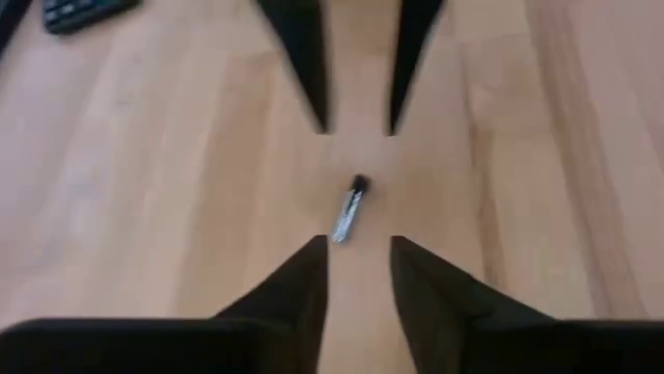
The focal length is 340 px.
The battery @ (348,208) appears at a camera distance of 21.2 centimetres.
With respect to the gripper tips, the lateral displacement of the battery @ (348,208) is 0.2 centimetres to the left.
